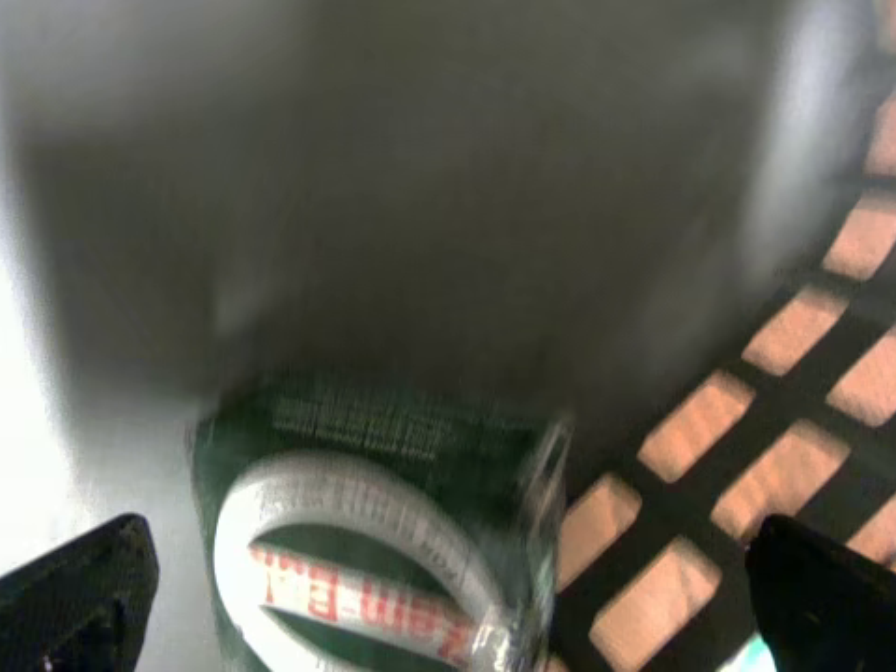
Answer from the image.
Would a move to the left bring the gripper in line with the green wipes pack at pixel x=378, y=491? Yes or no? Yes
Find the depth of the green wipes pack at pixel x=378, y=491. Approximately 3.8 inches
